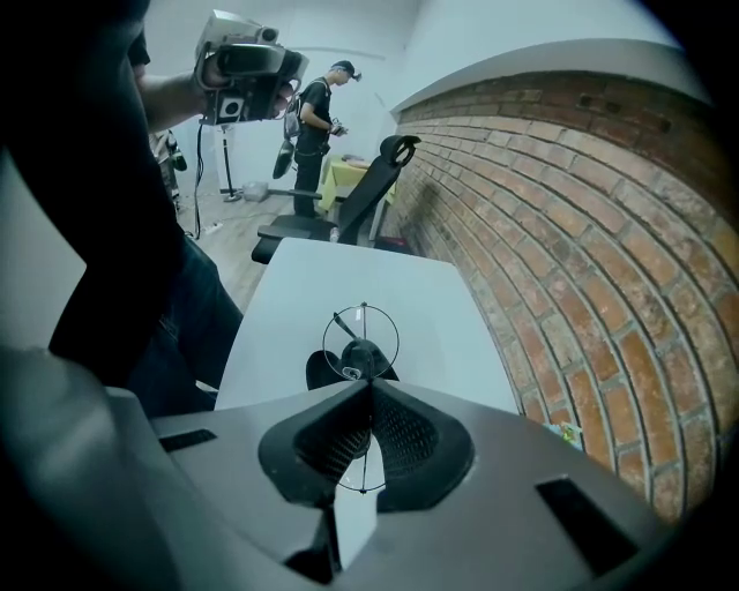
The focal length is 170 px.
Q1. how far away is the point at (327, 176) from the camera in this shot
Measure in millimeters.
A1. 1332 millimeters

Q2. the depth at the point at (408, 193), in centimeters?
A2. 116.8 centimeters

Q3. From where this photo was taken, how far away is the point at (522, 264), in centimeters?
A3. 34.9 centimeters

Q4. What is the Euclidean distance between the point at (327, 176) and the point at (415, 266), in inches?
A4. 53.3 inches

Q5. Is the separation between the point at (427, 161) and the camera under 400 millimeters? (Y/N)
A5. N

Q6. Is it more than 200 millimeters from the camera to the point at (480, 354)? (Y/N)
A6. Y

